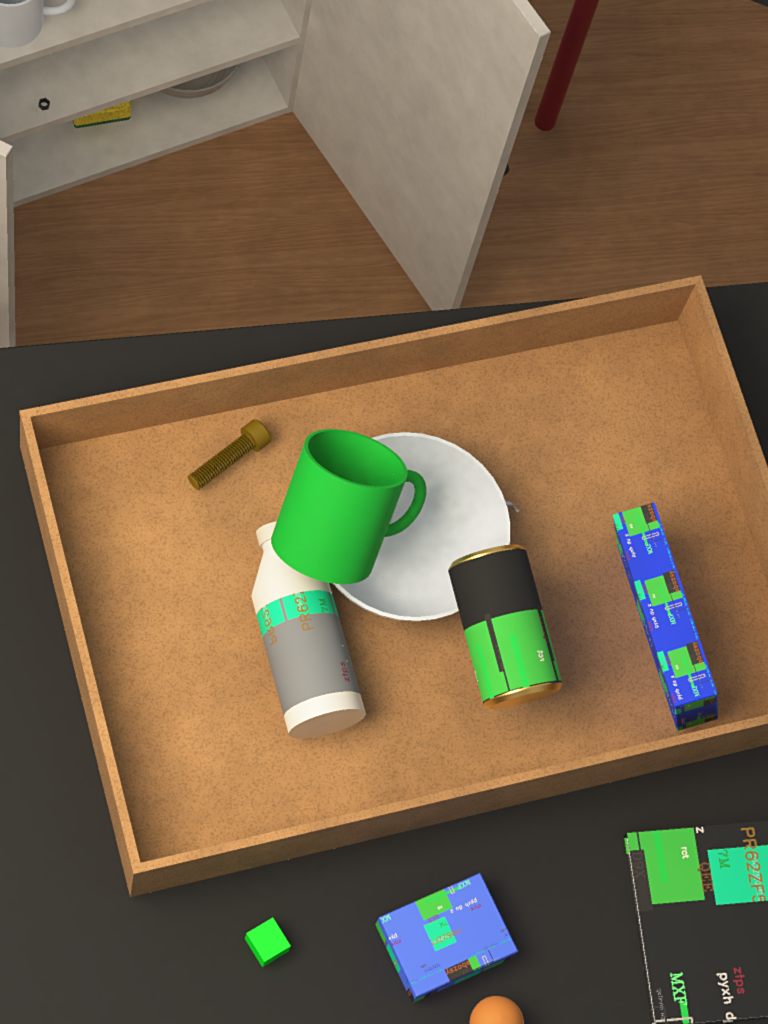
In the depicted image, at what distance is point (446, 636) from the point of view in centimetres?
224.7

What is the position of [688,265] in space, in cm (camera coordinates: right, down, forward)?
(39.4, -31.9, 346.2)

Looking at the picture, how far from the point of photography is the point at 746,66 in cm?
358.6

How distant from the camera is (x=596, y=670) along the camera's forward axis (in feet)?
7.389

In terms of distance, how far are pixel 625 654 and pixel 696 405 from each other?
0.245 m

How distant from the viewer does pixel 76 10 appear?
10.121ft

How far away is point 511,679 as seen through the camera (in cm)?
213.2

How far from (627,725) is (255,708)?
311 mm

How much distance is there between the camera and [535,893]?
217.7 centimetres

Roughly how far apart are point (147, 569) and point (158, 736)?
0.478 ft

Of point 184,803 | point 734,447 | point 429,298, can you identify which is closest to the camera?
point 184,803

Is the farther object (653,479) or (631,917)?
(653,479)

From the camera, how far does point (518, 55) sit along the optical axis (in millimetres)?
2813

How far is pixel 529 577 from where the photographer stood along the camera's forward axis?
2.163m

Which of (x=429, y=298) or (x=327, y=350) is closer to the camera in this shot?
(x=327, y=350)

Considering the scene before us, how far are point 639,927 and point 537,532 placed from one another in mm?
349

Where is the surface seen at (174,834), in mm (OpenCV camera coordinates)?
(-169, 260, 2156)
